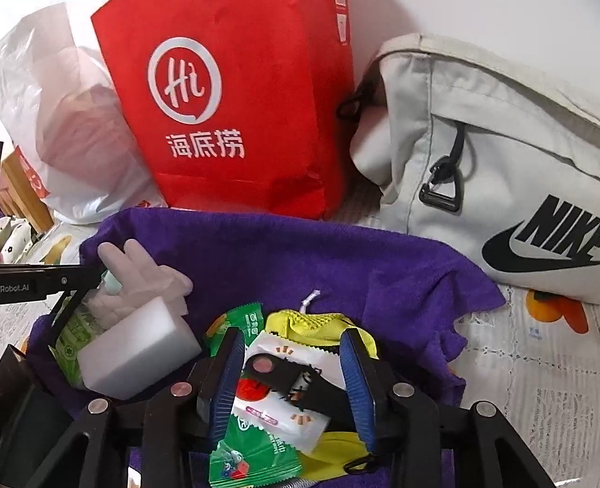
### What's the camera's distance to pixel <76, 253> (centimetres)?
30.5 centimetres

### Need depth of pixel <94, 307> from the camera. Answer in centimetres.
18.1 centimetres

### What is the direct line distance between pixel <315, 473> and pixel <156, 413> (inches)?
4.1 inches

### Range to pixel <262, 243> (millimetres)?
247 millimetres

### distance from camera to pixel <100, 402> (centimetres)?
6.0 centimetres

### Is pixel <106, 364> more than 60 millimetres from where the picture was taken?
Yes

